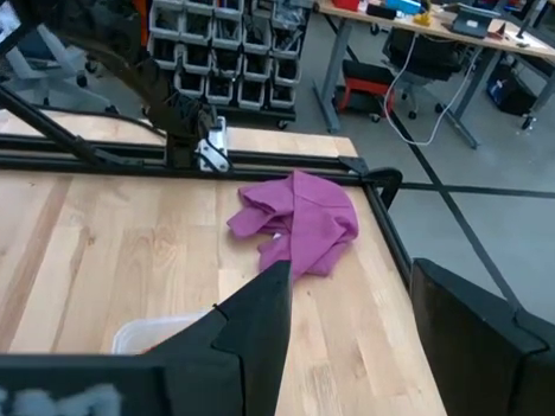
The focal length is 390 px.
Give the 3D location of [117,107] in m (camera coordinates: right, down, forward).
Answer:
(-0.961, -0.612, 2.416)

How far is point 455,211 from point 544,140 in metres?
1.787

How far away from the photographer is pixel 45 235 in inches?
22.95

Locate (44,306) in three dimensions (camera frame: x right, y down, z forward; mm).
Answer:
(-289, 123, 503)

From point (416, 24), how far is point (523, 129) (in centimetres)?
183.7

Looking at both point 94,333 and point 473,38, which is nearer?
point 94,333

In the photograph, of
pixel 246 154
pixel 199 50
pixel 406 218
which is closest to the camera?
pixel 246 154

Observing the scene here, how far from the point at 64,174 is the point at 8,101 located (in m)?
0.138

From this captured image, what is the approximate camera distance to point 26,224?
1.942ft

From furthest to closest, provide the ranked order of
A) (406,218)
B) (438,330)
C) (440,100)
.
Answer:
(440,100)
(406,218)
(438,330)

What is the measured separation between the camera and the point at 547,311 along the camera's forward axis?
1752 millimetres

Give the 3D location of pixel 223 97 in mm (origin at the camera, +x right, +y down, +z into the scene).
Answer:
(-324, -676, 2389)

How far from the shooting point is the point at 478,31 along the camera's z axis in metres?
2.287

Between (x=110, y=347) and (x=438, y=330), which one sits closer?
(x=438, y=330)

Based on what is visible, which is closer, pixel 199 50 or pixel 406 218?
pixel 406 218

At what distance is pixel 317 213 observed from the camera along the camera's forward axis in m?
0.664

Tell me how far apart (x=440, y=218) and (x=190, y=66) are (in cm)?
168.7

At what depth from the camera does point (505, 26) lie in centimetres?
271.1

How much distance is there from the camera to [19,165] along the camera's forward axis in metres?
0.668

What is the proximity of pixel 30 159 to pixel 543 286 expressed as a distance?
7.290 feet

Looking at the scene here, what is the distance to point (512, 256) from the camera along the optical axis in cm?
200.1

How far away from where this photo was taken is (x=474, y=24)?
2.260m

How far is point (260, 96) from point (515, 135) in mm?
2346
